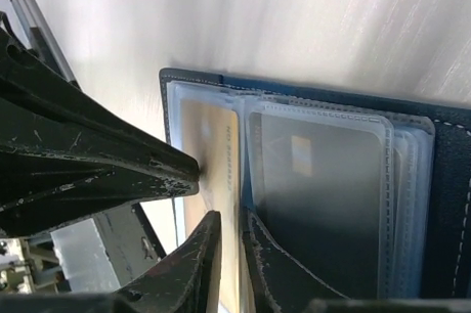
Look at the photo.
Given that the card holder @ (465,149) won't move, must the gold card @ (211,127) go left or right to reach it?
[A] left
[B] right
-> [B]
Relative to the gold card @ (211,127), is the card holder @ (465,149) farther from or closer to the camera?
[A] closer
[B] farther
-> [A]
